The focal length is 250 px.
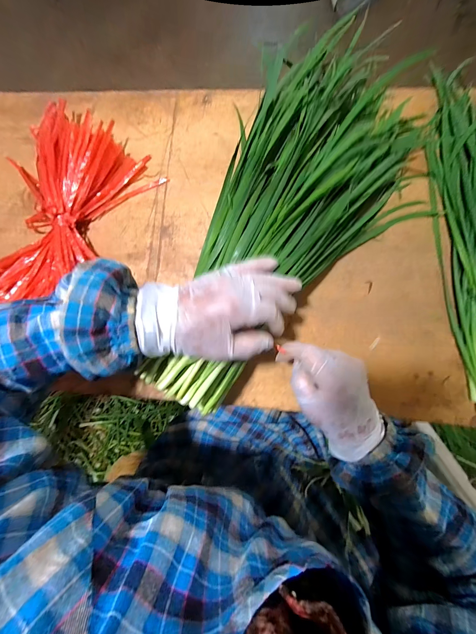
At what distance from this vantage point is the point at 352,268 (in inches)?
13.13

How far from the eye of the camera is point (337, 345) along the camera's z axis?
0.33 meters

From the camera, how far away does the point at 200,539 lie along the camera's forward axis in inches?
6.53

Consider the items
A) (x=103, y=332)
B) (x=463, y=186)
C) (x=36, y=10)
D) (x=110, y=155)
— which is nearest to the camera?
(x=103, y=332)

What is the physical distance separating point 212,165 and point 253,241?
18.1 cm

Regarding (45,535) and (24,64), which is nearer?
(45,535)

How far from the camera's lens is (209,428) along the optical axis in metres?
0.41

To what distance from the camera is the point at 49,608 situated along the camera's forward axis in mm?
104

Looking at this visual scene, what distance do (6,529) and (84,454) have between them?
769 millimetres

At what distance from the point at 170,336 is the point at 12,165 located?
0.42 m

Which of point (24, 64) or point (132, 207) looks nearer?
point (132, 207)

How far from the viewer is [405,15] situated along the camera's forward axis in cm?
93.1

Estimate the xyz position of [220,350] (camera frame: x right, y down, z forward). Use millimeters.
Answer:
(-15, 29, 208)

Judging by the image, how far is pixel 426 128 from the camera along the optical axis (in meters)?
0.33

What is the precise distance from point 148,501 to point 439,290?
1.309 feet

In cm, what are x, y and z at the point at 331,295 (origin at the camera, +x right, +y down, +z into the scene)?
(12.6, -2.9, 33.1)

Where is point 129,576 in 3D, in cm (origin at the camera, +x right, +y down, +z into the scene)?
(-5.5, 13.2, 12.5)

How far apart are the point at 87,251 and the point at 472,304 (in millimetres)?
502

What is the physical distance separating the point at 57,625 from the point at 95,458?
2.613ft

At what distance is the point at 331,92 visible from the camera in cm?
27.4

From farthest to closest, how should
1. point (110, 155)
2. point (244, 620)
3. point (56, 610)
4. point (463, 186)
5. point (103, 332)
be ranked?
point (110, 155) > point (463, 186) > point (103, 332) > point (244, 620) > point (56, 610)

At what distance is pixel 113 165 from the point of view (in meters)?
0.35

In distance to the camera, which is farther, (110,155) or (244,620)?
(110,155)
